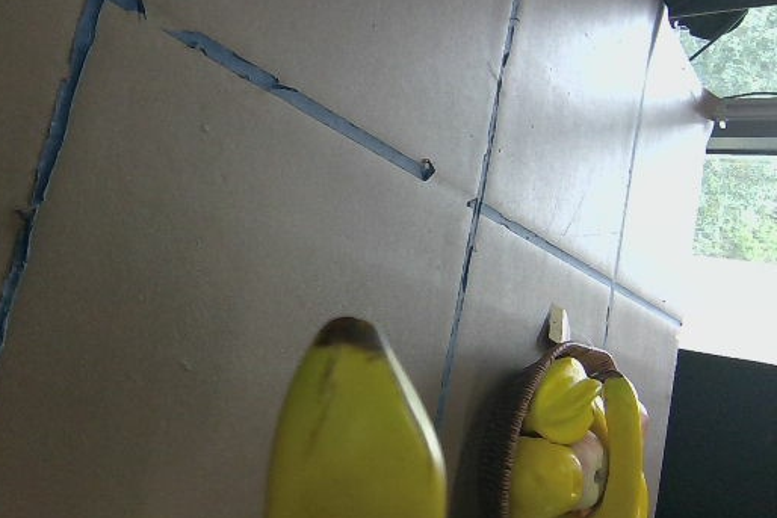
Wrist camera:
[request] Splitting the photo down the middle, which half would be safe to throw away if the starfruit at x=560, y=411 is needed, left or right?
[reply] Left.
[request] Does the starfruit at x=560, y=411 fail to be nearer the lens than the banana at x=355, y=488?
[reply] Yes.
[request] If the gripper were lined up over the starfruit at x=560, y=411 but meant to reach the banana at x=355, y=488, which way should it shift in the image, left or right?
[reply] Left.
